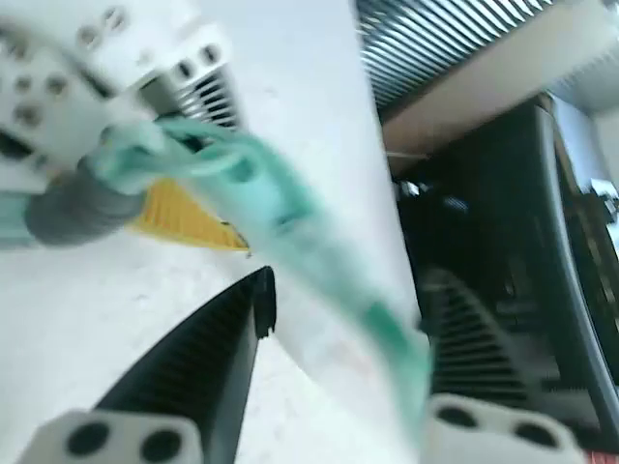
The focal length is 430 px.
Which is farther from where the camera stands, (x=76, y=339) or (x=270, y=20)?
(x=270, y=20)

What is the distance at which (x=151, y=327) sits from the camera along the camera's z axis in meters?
0.336

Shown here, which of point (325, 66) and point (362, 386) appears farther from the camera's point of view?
point (325, 66)

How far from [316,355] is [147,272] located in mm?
179

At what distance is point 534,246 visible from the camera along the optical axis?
594 millimetres

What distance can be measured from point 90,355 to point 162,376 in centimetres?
25.5

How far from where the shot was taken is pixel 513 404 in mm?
81

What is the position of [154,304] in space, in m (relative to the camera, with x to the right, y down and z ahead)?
(-0.129, 0.057, 0.343)

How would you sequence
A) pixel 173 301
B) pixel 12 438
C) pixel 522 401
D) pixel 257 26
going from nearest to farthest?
1. pixel 522 401
2. pixel 12 438
3. pixel 173 301
4. pixel 257 26

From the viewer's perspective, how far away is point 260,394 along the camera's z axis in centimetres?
37.8

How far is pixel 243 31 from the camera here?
504mm

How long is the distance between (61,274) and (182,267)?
88 millimetres

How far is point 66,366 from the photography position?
0.959 ft

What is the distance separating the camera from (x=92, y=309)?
0.314m

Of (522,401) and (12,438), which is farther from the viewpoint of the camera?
(12,438)

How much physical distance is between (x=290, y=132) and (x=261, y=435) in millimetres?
321

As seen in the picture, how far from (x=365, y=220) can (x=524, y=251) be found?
0.242 metres

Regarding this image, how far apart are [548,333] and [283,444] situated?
0.387m

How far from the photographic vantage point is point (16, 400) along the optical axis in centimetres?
26.9

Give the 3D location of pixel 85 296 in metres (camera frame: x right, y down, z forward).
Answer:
(-0.167, 0.046, 0.314)

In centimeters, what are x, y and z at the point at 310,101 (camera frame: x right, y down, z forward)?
(-1.0, -16.5, 55.2)

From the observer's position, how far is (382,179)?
1.987 feet

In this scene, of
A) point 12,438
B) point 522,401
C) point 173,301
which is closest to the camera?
point 522,401
